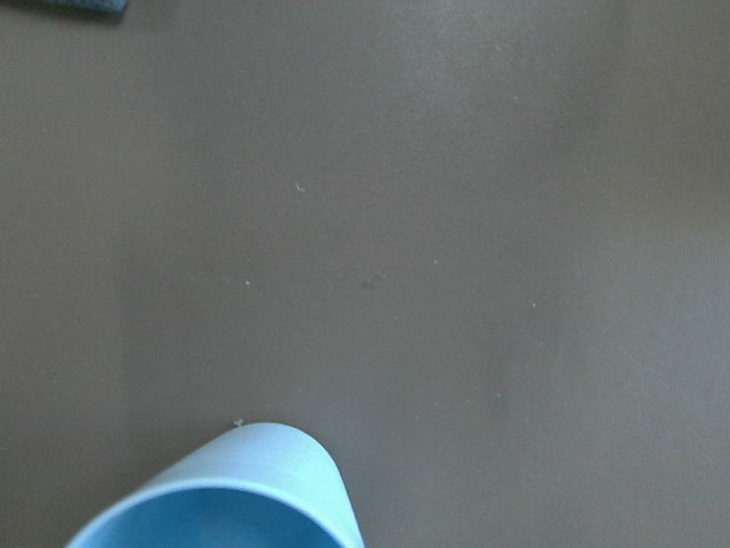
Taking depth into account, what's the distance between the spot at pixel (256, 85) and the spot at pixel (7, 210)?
102 mm
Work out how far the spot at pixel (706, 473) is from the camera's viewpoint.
203 mm
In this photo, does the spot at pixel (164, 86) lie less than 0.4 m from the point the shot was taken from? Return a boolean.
true
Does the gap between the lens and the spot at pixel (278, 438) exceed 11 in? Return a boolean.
false
